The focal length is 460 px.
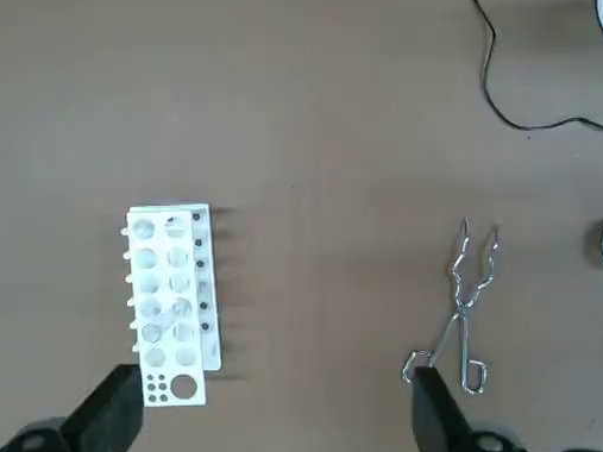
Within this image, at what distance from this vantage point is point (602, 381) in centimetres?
61.3

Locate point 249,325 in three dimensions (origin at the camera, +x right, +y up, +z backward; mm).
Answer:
(-69, -131, -609)

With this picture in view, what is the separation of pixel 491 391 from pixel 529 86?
40.1cm

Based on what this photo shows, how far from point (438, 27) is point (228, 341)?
47.7 centimetres

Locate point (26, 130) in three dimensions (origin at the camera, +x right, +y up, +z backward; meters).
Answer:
(-0.347, 0.121, -0.580)

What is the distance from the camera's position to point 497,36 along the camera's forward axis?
55.6 centimetres

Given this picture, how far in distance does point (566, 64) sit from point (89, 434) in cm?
63.7

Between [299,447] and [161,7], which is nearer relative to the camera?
[161,7]

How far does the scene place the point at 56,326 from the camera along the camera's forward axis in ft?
2.014

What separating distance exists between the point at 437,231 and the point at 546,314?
0.186m

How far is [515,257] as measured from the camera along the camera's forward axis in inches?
23.32

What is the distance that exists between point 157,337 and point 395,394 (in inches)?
12.68

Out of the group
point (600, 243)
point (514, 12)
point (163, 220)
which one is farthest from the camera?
point (600, 243)

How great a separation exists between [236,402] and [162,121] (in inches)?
15.02

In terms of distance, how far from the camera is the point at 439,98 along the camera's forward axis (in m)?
0.567

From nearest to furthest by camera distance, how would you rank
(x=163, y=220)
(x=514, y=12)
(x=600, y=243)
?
1. (x=163, y=220)
2. (x=514, y=12)
3. (x=600, y=243)

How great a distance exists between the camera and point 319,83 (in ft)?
1.860

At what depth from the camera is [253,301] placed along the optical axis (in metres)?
0.605

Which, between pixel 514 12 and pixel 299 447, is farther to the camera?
pixel 299 447

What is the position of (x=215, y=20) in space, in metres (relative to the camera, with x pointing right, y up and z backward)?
(-0.104, 0.250, -0.559)

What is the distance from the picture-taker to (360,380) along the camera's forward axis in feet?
2.025

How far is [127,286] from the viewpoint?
0.605 meters

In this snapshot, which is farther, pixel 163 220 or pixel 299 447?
pixel 299 447
